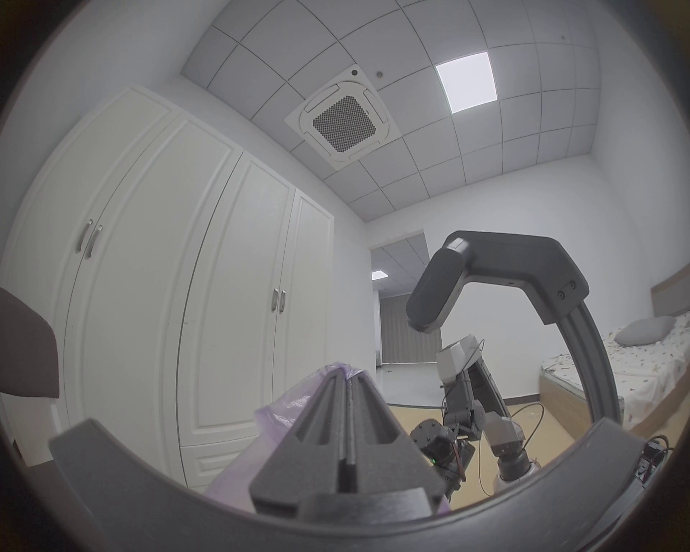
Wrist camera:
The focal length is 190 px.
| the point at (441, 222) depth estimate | 242.5 cm. |
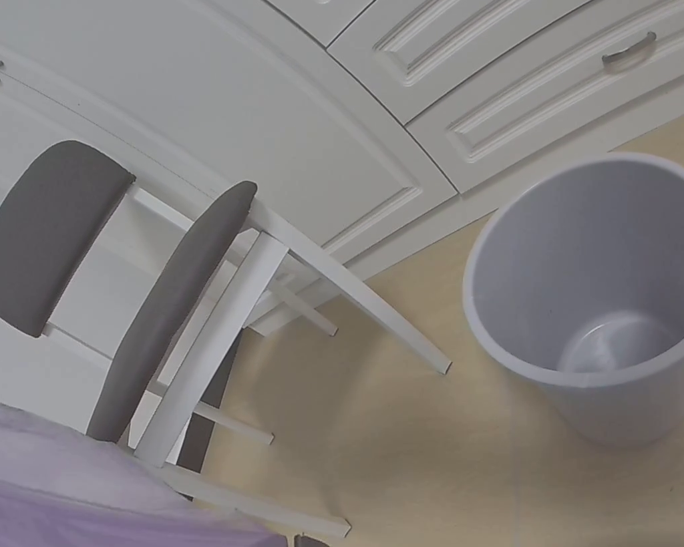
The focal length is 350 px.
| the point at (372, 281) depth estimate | 90.6 cm. |
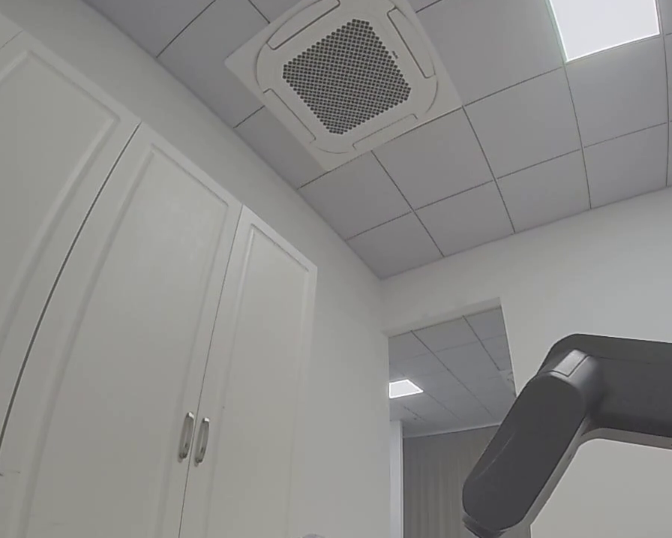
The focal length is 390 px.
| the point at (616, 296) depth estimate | 216.0 cm. |
